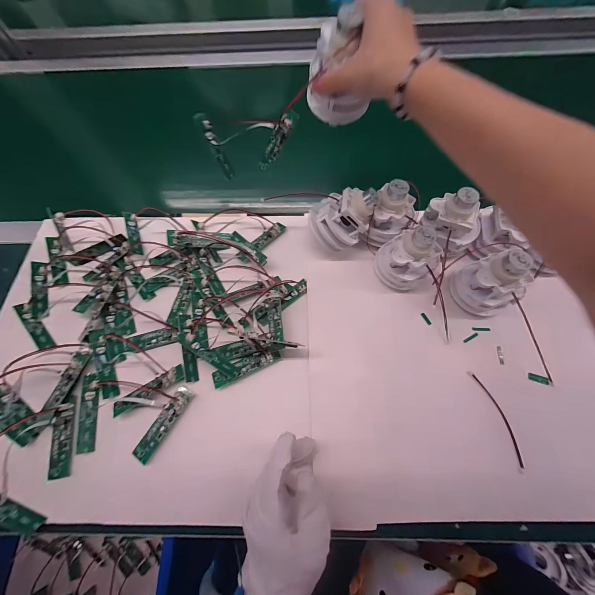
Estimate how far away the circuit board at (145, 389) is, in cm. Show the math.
Edges: (113, 414), (183, 371)
Real span ≈ 9.5 cm
Apparent span = √((183 - 113)² + (414 - 371)²) = 82 px
Focal length ≈ 260 px
Distance = focal length × real span / apparent span = 260 × 9.5 / 82 = 30.1 cm
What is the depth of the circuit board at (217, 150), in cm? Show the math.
Edges: (198, 112), (232, 178)
Real span ≈ 10.3 cm
Apparent span = √((232 - 198)² + (178 - 112)²) = 74 px
Distance = focal length × real span / apparent span = 260 × 10.3 / 74 = 36.2 cm
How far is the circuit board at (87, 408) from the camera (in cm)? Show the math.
Edges: (91, 372), (84, 454)
Real span ≈ 9.3 cm
Apparent span = √((91 - 84)² + (454 - 372)²) = 82 px
Distance = focal length × real span / apparent span = 260 × 9.3 / 82 = 29.5 cm
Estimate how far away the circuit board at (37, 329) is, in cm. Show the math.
Edges: (20, 304), (47, 348)
Real span ≈ 6.7 cm
Apparent span = √((47 - 20)² + (348 - 304)²) = 52 px
Distance = focal length × real span / apparent span = 260 × 6.7 / 52 = 33.5 cm
